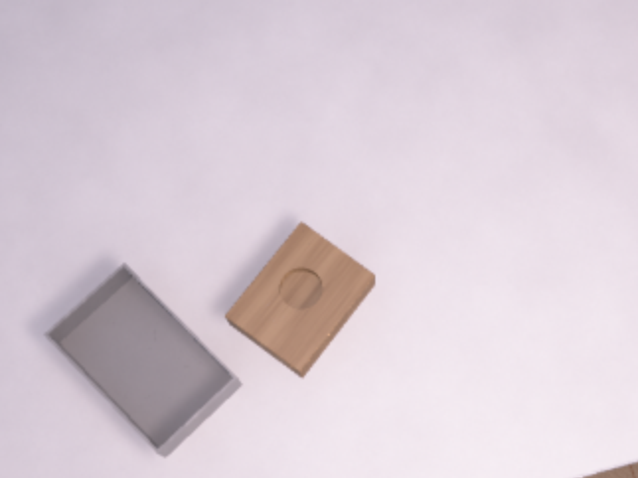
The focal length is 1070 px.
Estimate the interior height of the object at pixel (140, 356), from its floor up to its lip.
1 inch.
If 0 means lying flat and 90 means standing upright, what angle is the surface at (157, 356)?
0°.
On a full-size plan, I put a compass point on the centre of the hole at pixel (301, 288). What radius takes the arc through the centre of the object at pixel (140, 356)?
5 inches.
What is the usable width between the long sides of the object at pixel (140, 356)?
3 inches.
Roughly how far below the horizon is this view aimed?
73°.
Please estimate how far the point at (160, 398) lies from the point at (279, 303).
4 inches.
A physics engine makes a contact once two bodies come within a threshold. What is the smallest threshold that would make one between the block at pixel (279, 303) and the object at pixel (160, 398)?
1 inch.
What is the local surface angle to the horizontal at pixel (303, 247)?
0°.
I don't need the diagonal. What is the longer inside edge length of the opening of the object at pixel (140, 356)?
5 inches.
